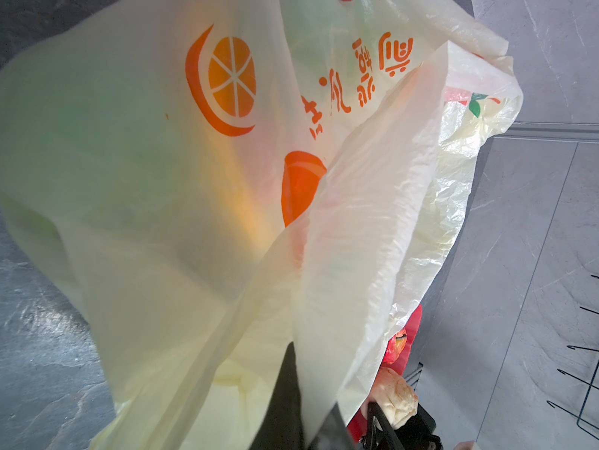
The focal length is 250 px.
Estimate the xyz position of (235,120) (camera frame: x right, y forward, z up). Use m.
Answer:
(-0.043, 0.166, 0.065)

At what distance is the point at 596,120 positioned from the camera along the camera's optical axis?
0.596 metres

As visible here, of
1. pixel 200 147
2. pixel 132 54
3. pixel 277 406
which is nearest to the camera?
pixel 277 406

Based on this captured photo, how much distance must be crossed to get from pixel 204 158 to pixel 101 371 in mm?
142

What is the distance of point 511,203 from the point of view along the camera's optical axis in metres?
0.728

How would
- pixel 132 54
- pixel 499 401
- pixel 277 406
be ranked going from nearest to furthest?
pixel 277 406, pixel 132 54, pixel 499 401

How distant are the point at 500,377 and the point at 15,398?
950 mm

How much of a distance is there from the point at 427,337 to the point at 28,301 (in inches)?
35.72

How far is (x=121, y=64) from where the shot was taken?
0.125 m

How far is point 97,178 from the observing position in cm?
12.8

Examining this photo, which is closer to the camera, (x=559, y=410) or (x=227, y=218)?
(x=227, y=218)

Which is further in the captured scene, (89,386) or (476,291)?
(476,291)

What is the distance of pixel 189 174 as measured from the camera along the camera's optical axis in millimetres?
156

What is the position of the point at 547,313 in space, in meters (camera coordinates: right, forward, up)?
(0.646, 0.654, -0.215)

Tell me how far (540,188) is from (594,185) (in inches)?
3.97

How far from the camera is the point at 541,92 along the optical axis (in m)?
0.567

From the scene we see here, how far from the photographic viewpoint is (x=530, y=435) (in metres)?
0.648

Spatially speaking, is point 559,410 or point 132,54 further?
point 559,410

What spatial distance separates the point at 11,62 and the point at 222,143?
0.307ft

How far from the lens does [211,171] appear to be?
0.163 m

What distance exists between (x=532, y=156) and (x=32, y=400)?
1033 millimetres

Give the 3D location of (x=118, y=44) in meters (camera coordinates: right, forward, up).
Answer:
(-0.090, 0.123, 0.084)

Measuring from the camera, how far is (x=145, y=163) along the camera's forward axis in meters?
0.141
